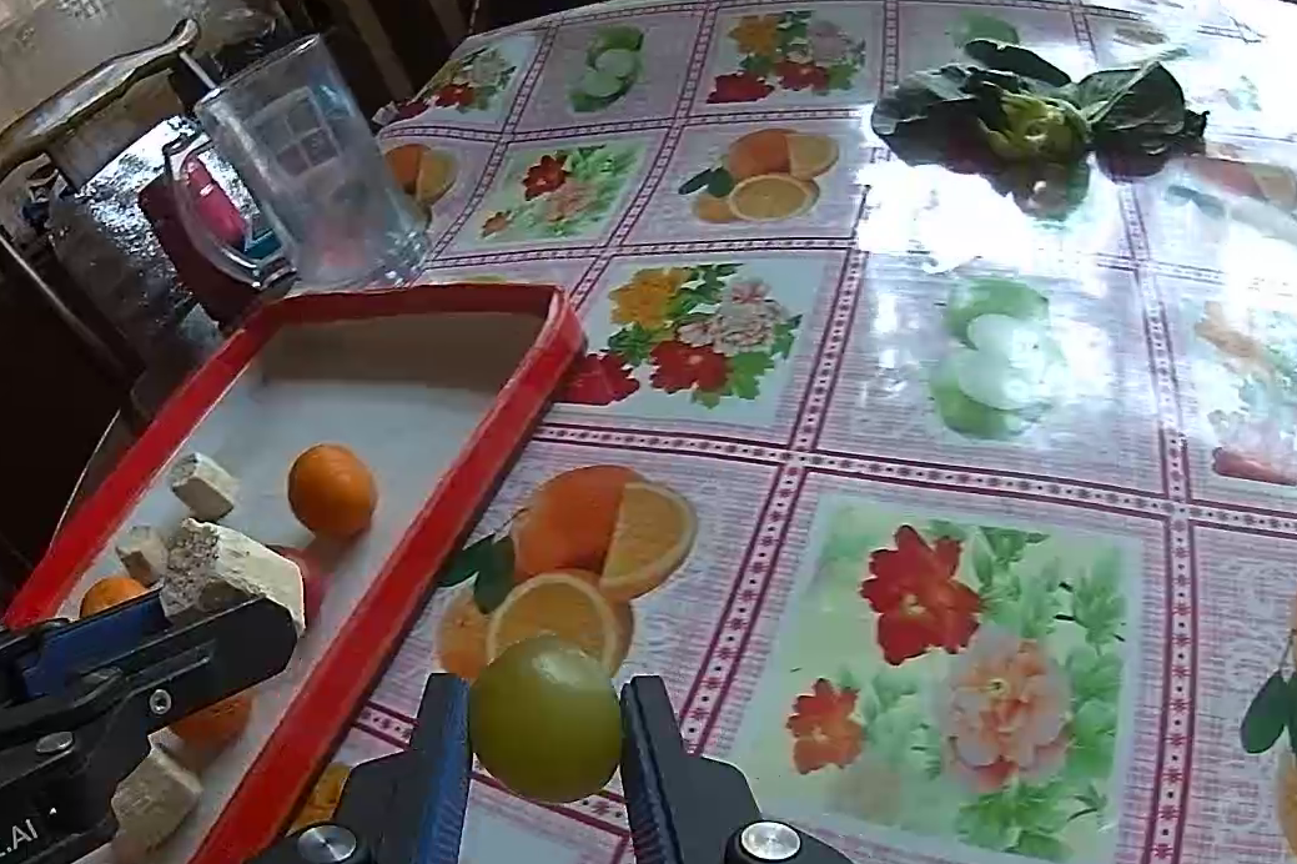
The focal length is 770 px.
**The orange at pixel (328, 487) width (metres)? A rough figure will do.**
0.03 m.

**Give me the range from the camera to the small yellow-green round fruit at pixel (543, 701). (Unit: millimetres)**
110 mm.

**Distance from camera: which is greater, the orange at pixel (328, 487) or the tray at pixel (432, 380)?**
The tray.

